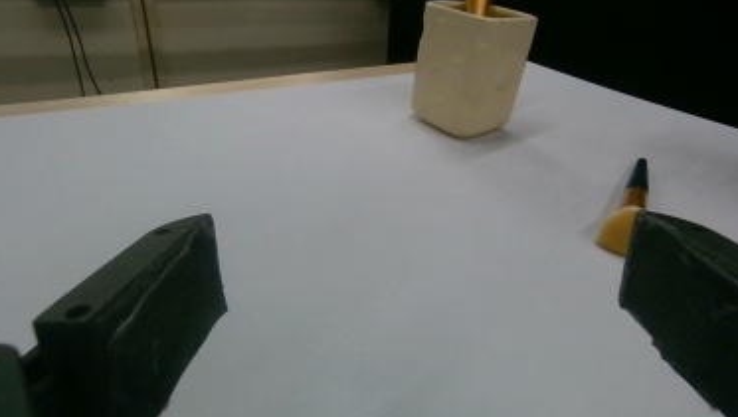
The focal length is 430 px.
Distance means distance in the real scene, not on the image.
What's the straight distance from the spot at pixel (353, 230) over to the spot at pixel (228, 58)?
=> I get 1458 mm.
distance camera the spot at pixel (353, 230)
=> The camera is 268 mm from the spot at pixel (353, 230).
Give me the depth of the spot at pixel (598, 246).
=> 278 mm, roughly.
